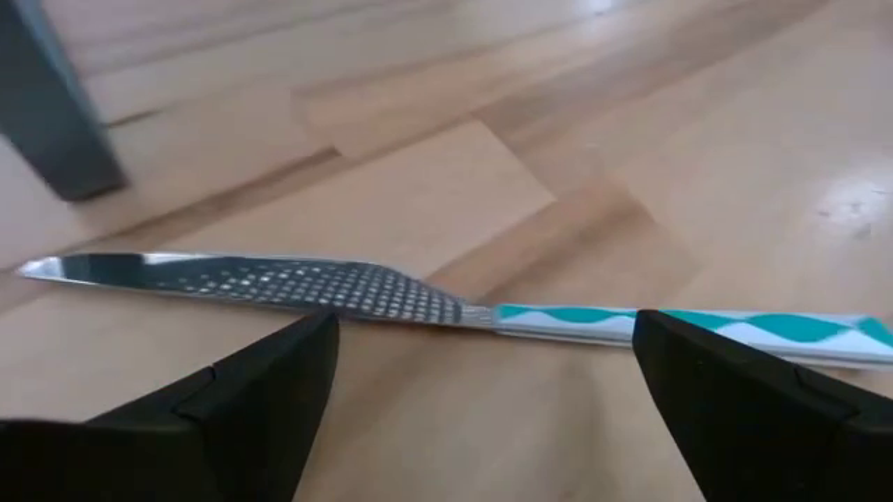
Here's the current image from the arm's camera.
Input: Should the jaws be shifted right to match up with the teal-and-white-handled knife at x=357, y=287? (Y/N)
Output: N.
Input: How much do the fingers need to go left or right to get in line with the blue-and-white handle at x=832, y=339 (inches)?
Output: 4.0 right
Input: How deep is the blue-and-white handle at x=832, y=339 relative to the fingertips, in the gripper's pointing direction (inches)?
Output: 0.7
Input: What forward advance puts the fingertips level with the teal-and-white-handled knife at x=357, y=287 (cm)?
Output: 1.1
